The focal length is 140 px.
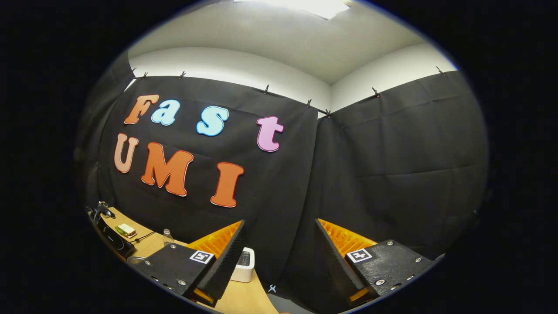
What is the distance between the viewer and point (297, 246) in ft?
2.592

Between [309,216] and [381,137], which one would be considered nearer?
[381,137]

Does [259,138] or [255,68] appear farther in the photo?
[255,68]

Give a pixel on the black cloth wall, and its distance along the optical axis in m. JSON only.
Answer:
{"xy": [392, 152], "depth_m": 0.514}

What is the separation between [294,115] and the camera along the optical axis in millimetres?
1100

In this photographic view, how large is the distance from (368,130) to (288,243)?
3.225 ft

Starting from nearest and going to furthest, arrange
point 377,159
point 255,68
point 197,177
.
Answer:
point 377,159 < point 197,177 < point 255,68

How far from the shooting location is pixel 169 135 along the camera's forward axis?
2.480ft

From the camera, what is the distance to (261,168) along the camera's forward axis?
93.7 centimetres

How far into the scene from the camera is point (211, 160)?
2.766 feet

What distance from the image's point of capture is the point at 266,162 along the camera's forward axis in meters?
0.953

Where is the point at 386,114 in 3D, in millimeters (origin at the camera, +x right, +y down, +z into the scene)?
(610, -302, 591)

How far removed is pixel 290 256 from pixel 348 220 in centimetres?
53.5

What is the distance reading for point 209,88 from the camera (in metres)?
0.956

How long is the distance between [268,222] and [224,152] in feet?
1.973

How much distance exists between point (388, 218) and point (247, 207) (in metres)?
0.806

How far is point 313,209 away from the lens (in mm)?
853

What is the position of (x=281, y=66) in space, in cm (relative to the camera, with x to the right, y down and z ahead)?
(4.1, -224.5, 233.1)
